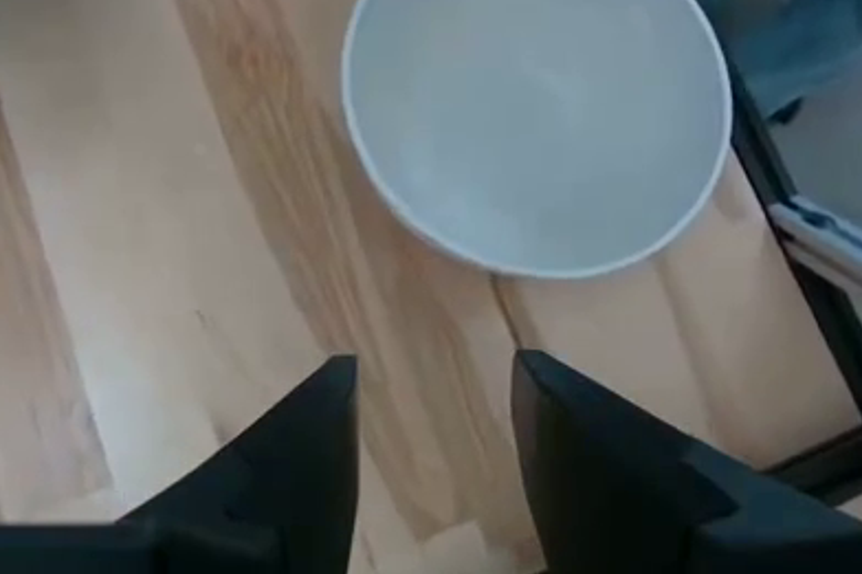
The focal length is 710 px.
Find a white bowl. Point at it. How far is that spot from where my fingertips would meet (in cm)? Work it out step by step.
Where the fingertips would meet: at (433, 384), depth: about 11.0 cm
White bowl: at (539, 95), depth: about 34.4 cm
Ahead = object depth - fingertip depth = 34.4 - 11.0 = 23.4 cm
Right of the fingertips: about 7.3 cm
Down from the fingertips: about -9.9 cm
Total distance = sqrt(ahead^2 + right^2 + down^2) = sqrt(23.4^2 + 7.3^2 + (-9.9)^2) = 26.4 cm
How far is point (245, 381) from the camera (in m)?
0.30
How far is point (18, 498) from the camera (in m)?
0.28
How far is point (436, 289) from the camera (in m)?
0.32
